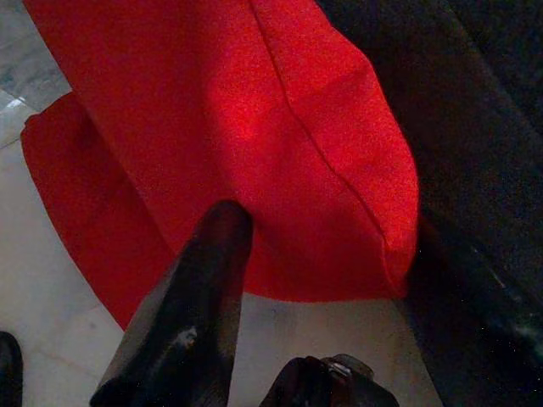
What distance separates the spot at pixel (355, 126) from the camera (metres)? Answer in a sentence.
The spot at pixel (355, 126) appears at a camera distance of 0.080 m.
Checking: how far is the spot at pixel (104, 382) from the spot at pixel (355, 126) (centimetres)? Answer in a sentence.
From the spot at pixel (104, 382) to the spot at pixel (355, 126) it is 7.0 cm.
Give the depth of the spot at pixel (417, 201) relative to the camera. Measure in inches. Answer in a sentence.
In camera coordinates, the spot at pixel (417, 201) has a depth of 2.8 in.
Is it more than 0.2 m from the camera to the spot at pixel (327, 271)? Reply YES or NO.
NO
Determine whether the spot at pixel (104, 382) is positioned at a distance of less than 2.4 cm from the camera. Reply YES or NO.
NO
